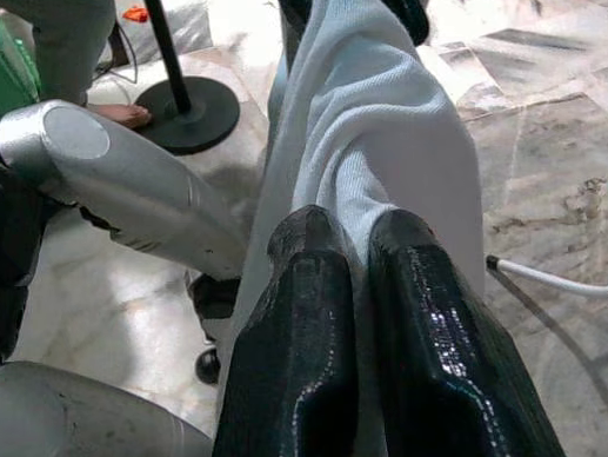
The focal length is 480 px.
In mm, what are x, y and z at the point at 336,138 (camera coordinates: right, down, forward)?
(8, -21, 109)

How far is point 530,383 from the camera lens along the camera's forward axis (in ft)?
0.197

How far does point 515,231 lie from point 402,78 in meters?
1.104

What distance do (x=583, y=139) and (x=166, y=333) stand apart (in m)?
1.200

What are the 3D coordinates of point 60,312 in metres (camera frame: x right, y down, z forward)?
(-0.523, 0.180, 1.056)

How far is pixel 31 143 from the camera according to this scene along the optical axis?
13.79 inches

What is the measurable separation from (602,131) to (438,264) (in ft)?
5.017

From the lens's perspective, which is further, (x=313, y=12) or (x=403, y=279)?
(x=313, y=12)

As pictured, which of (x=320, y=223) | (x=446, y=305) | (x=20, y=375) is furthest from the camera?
(x=20, y=375)

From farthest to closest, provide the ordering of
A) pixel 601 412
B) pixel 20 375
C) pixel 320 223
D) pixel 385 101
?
pixel 601 412
pixel 20 375
pixel 385 101
pixel 320 223

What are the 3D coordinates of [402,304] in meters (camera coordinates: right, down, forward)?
(0.013, 0.010, 0.065)

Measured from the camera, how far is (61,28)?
920 mm

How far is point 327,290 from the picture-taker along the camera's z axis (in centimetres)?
6.5

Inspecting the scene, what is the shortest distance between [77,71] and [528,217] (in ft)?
3.505

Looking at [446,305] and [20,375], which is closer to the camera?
[446,305]

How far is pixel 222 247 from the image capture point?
0.533 meters

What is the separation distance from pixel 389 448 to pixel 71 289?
3.793 feet

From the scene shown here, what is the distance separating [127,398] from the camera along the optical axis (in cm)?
34.4

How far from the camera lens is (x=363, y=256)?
86mm

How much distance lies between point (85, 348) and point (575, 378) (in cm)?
98.7

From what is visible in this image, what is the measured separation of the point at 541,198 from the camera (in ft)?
3.850

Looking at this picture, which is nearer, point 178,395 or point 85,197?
point 85,197

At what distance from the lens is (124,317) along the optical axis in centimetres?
104.9
